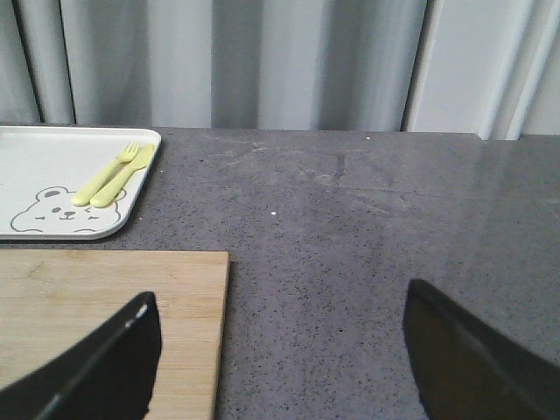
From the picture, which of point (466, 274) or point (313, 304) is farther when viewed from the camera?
point (466, 274)

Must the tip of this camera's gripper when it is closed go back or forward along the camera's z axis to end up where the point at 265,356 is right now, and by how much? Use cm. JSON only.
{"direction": "forward", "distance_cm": 22.7}

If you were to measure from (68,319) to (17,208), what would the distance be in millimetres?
211

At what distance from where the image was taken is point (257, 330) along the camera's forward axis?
0.364 metres

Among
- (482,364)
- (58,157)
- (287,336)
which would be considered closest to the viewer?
(482,364)

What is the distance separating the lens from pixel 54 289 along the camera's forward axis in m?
0.374

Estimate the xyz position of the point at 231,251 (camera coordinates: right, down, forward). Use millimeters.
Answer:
(-48, 54, 450)

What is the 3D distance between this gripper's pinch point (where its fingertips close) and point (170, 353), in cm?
23.8

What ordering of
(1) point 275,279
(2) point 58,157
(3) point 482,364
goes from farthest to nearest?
(2) point 58,157 → (1) point 275,279 → (3) point 482,364

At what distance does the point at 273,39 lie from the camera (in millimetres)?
655

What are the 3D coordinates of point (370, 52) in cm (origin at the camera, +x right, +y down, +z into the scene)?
(14.3, -22.6, 66.4)

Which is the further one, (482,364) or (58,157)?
(58,157)

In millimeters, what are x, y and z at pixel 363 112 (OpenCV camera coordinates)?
(143, -145, 715)

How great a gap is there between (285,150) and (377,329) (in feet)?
1.137

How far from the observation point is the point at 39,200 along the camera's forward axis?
0.507 metres

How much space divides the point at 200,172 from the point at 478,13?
1.489ft

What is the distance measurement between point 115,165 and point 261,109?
25.8cm

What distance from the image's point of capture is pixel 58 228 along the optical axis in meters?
0.463

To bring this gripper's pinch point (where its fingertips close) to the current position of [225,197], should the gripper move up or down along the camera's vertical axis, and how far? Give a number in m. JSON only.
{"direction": "up", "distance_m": 0.035}

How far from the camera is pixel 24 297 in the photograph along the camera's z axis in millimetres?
364

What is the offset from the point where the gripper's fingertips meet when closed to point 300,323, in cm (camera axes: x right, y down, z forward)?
(1.7, 7.5, 25.6)

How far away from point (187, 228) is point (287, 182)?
0.513 ft

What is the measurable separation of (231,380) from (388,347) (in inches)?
5.14

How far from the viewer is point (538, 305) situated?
0.404 meters

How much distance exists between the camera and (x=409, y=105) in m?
0.706

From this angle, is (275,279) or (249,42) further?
(249,42)

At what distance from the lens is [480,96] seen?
68.7 cm
